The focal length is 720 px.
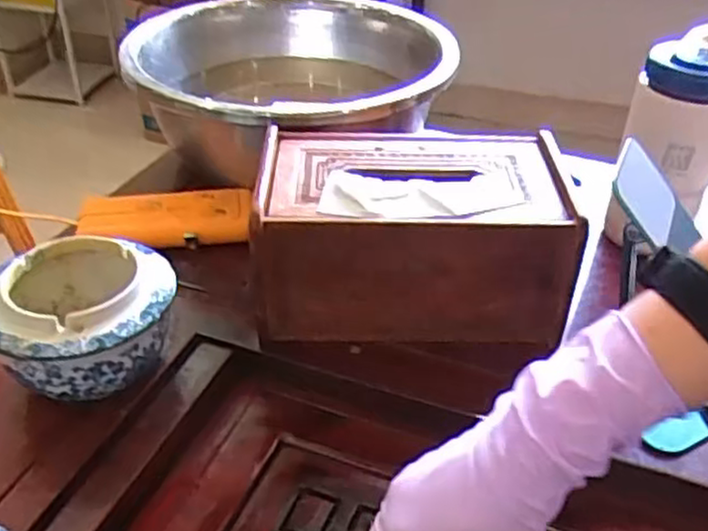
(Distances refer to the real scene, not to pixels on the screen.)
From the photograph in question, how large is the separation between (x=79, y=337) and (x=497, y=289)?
274mm

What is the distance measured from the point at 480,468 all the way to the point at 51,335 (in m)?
0.255

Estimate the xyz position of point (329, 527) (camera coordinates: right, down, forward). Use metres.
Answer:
(-0.015, 0.162, 0.437)

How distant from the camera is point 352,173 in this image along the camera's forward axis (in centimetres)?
50.4

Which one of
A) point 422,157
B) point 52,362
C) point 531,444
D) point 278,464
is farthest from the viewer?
point 422,157

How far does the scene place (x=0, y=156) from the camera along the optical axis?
231.6cm

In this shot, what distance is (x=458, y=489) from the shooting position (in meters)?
0.334

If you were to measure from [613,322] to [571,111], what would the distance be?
2.208m

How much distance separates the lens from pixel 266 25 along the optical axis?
821 mm

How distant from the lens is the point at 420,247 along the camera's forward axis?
47.7 cm

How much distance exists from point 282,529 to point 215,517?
4.2 cm

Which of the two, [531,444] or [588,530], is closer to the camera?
[531,444]

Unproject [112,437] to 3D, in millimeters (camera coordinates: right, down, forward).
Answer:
(-151, 108, 448)

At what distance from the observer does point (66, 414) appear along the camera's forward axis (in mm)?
455

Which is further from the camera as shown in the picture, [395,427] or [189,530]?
[395,427]

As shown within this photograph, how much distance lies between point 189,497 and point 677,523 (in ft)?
0.990

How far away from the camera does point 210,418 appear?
0.494 metres

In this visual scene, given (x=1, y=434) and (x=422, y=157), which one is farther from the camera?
(x=422, y=157)

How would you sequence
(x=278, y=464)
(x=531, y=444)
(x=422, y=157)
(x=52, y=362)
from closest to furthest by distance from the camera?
(x=531, y=444)
(x=52, y=362)
(x=278, y=464)
(x=422, y=157)

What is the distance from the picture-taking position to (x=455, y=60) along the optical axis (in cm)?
68.1

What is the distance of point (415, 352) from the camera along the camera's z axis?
1.708ft

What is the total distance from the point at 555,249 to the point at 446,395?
0.128 metres

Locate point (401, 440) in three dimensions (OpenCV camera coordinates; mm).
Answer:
(32, 120, 485)
